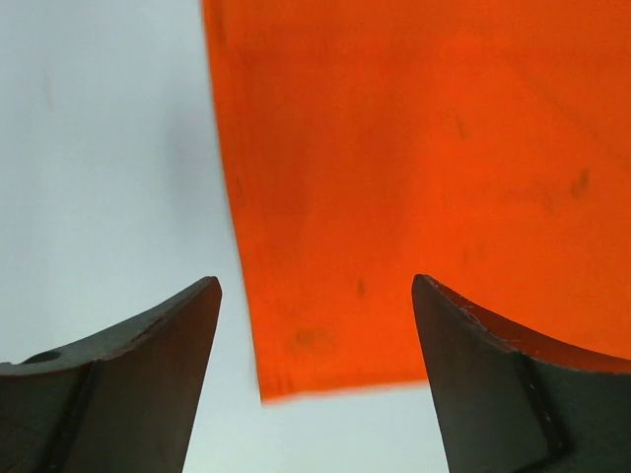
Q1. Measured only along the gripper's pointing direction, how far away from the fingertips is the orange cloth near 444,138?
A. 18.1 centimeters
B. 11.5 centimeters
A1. B.

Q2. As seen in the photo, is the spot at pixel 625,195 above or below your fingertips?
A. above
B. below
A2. A.

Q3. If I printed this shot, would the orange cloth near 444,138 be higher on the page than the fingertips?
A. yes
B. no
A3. A.

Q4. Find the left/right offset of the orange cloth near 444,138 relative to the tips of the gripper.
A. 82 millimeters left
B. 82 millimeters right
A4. B.

